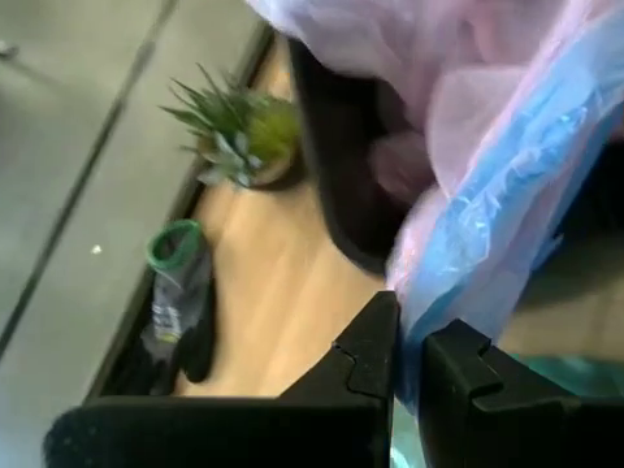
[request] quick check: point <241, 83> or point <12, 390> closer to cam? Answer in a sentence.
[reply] Of point <12, 390> and point <241, 83>, the one nearer the lens is point <241, 83>.
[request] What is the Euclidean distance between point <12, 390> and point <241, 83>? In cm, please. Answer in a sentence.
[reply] The segment joining point <12, 390> and point <241, 83> has a length of 197 cm.
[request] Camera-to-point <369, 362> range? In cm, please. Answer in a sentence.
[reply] The image puts point <369, 362> at a depth of 7 cm.
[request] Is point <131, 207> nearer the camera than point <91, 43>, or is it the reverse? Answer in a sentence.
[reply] Weighing point <131, 207> against point <91, 43> for camera distance, the nearer is point <131, 207>.
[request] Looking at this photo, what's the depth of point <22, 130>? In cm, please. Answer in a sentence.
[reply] The range from the camera to point <22, 130> is 238 cm.
